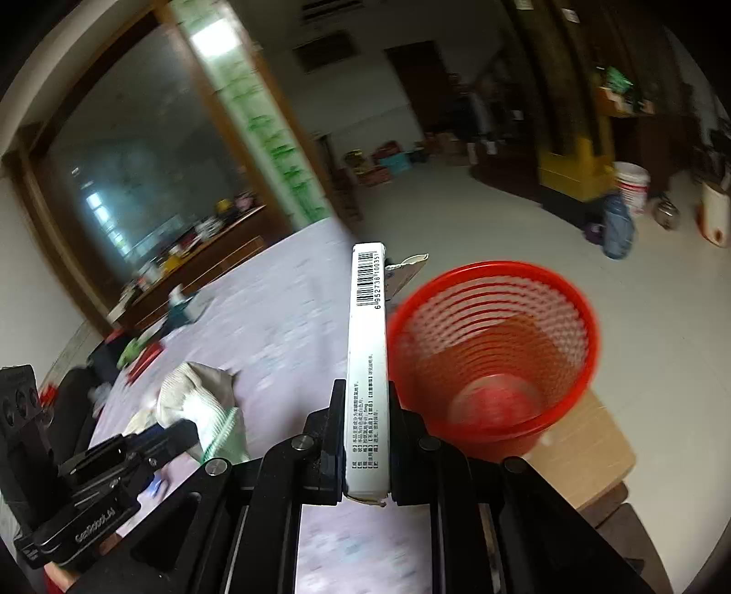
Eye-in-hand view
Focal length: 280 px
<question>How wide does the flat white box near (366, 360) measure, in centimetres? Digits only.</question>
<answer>1.4</answer>
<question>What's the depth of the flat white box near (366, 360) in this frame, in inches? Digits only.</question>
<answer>4.0</answer>
